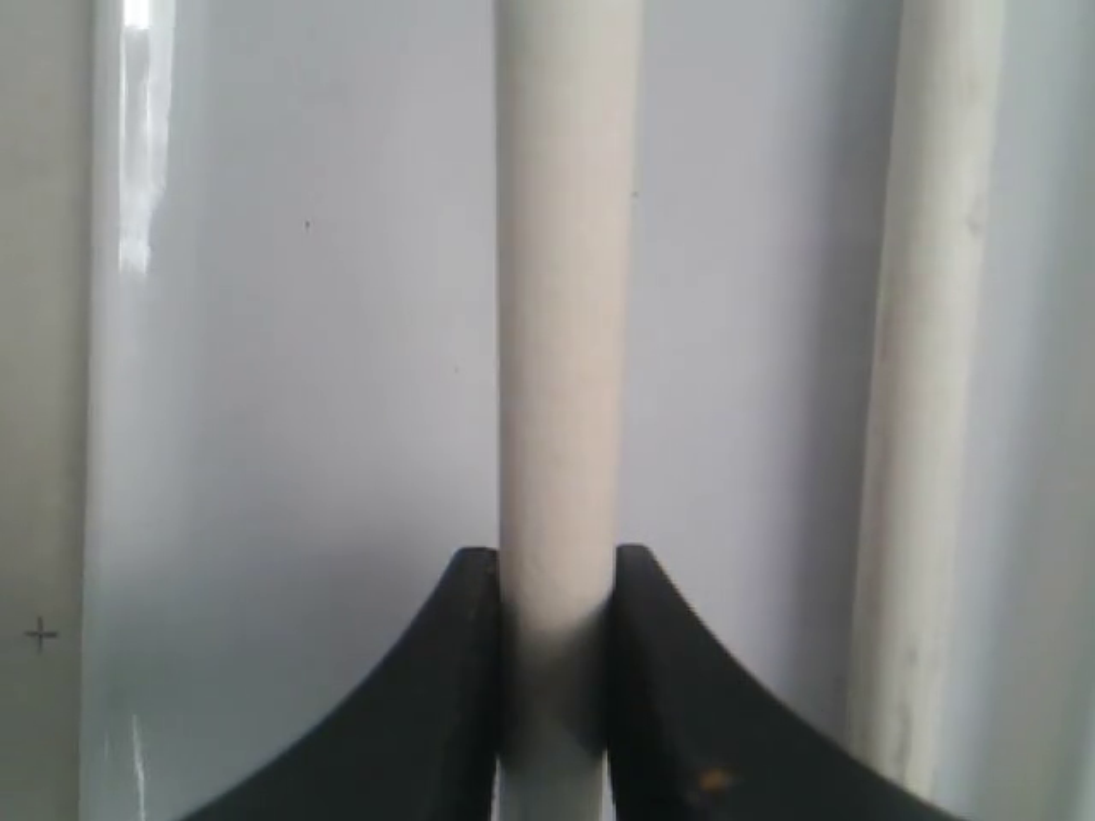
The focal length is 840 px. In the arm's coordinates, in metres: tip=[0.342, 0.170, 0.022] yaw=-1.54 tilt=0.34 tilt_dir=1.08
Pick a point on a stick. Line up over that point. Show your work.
Stick: at (562, 310)
Where the gripper would land: (556, 613)
Error right in the image ~ 0.007 m
Error up in the image ~ 0.047 m
Image right, in the arm's axes = (cos(yaw), sin(yaw)) = (cos(-1.54), sin(-1.54)) = (0.031, -1.000)
Image up, in the arm's axes = (-sin(yaw), cos(yaw)) = (1.000, 0.031)
Move = error right * image right + error up * image up = 0.007 * (0.031, -1.000) + 0.047 * (1.000, 0.031) = (0.047, -0.006) m
Target = tip + move = (0.342, 0.170) + (0.047, -0.006) = (0.389, 0.164) m
Distance to move = sqrt(0.047**2 + (-0.006)**2) = 0.047 m
Lined up before moving (within 0.02 m)? 0.047 >= 0.02, so no
